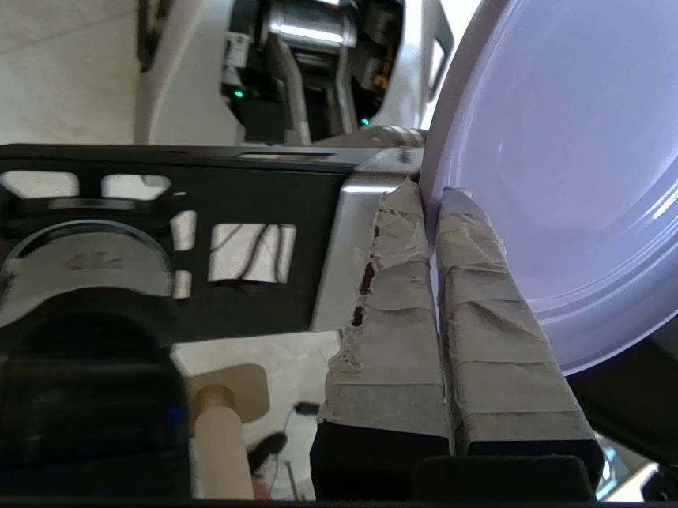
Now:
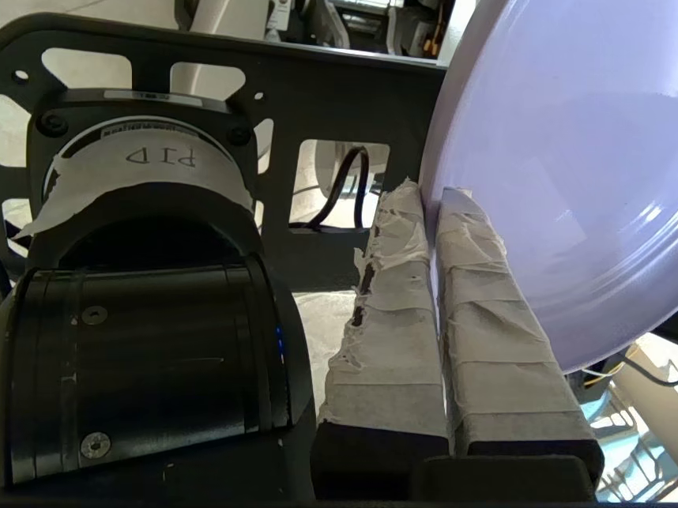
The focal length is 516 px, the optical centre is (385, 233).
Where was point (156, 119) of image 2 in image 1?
[93, 222]
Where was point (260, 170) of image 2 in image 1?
[183, 248]
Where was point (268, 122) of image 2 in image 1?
[190, 213]
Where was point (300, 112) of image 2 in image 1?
[219, 203]
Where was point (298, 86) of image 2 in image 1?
[213, 185]
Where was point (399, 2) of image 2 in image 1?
[350, 41]
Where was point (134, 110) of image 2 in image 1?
[76, 215]
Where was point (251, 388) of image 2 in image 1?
[142, 448]
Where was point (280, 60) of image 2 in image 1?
[203, 167]
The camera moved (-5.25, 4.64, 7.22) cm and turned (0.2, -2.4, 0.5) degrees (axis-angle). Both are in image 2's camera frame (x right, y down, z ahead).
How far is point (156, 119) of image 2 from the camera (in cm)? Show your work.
Match in image 1: (93, 222)
Lens distortion: small
Corrected for the turn = (93, 222) rotated by (-0.2, 2.4, -0.5) degrees = (121, 226)
Parallax in y = 226 - 119 = 107 px
Pixels from centre = 226 - 233 = -7 px
Depth = (focal length * move down - pixels from centre * move ahead) / parallax = (516 * 4.64 - (-7) * 7.22) / 107 = (2394.24 - (-50.54)) / 107 = 2444.78 / 107 = 22.8 cm
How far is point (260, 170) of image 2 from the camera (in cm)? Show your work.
Match in image 1: (183, 248)
Lens distortion: small
Corrected for the turn = (183, 248) rotated by (-0.2, 2.4, -0.5) degrees = (208, 251)
Parallax in y = 251 - 170 = 81 px
Pixels from centre = 251 - 233 = 18 px
Depth = (focal length * move down - pixels from centre * move ahead) / parallax = (516 * 4.64 - 18 * 7.22) / 81 = (2394.24 - 129.96) / 81 = 2264.28 / 81 = 28.0 cm
